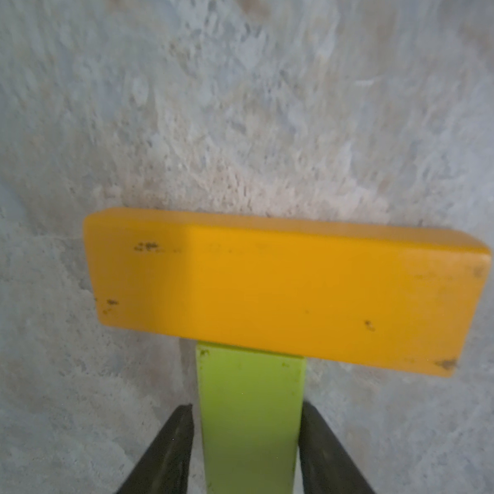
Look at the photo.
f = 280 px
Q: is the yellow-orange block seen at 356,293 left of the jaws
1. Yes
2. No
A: 2
